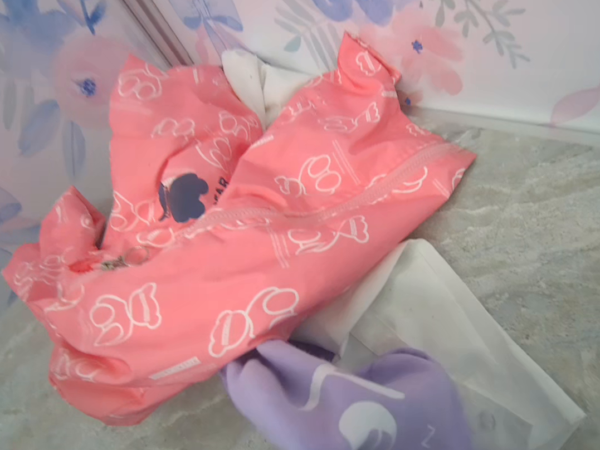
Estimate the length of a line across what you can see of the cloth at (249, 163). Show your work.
Actual size ≈ 40.8 cm
Edge pixels: (54, 343), (372, 52)
Apparent size = √((372 − 54)² + (343 − 52)²) = 431 px
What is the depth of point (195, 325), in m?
0.273
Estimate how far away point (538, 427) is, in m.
0.249
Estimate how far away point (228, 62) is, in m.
0.507
